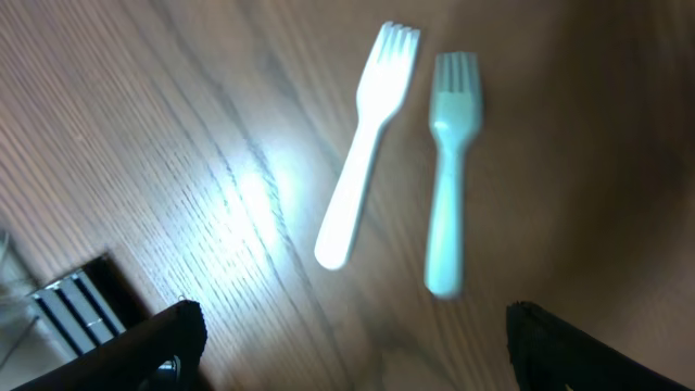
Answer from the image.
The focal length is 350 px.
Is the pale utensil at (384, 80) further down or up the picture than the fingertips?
Up
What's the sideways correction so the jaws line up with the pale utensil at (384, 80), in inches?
Right: 0.9 inches
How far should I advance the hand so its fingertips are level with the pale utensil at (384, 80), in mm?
About 155 millimetres
